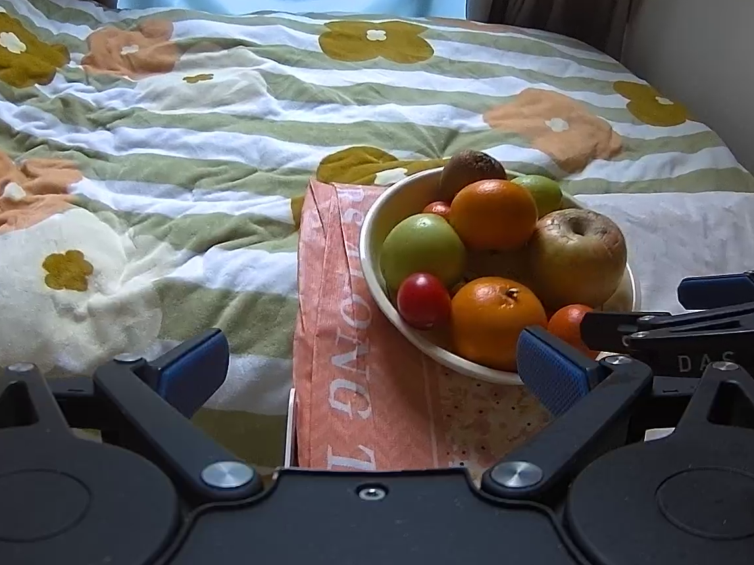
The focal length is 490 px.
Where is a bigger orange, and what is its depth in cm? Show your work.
Position in the image: (493, 310)
Endpoints: (467, 358), (518, 282)
Apparent size = √((518 − 467)² + (358 − 282)²) = 92 px
Physical size ≈ 5.3 cm
Depth = focal length × physical size ÷ apparent size = 490 × 5.3 ÷ 92 = 28.2 cm
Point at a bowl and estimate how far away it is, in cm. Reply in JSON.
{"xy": [416, 191], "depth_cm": 38.0}
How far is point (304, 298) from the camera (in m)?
0.314
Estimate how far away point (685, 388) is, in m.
0.084
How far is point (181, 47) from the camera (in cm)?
102.0
